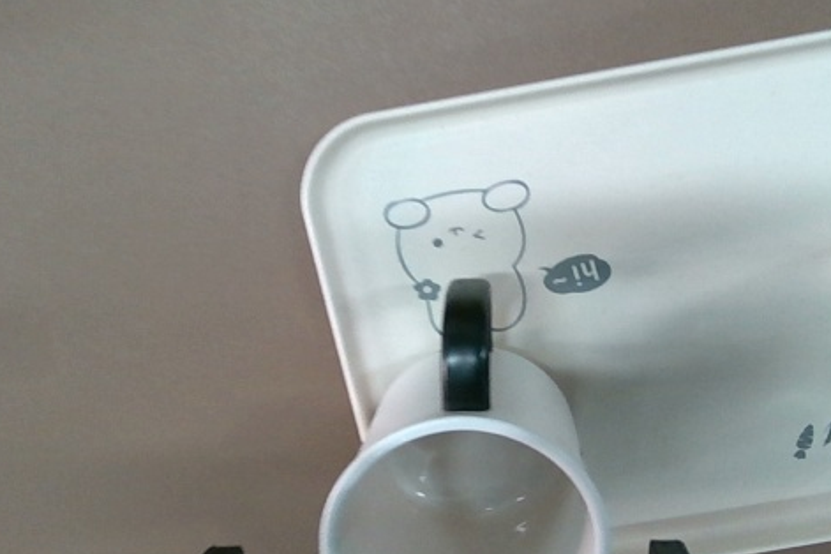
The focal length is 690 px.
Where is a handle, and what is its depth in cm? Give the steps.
Location: (466, 320)
Opposite edges: (466, 279), (466, 410)
Span in pixels = 410 − 279 = 131 px
Actual span ≈ 4.6 cm
Distance from the camera = focal length × actual span / span in pixels = 690 × 4.6 / 131 = 24.2 cm
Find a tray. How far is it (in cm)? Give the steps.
Location: (658, 214)
Opposite edges: (669, 61), (758, 550)
Span in pixels = √((758 − 669)² + (550 − 61)²) = 497 px
Actual span ≈ 22.1 cm
Distance from the camera = focal length × actual span / span in pixels = 690 × 22.1 / 497 = 30.7 cm
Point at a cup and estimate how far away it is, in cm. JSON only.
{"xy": [463, 523], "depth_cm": 30.2}
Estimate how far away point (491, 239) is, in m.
0.282
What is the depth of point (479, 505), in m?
0.307
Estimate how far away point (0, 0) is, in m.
0.260
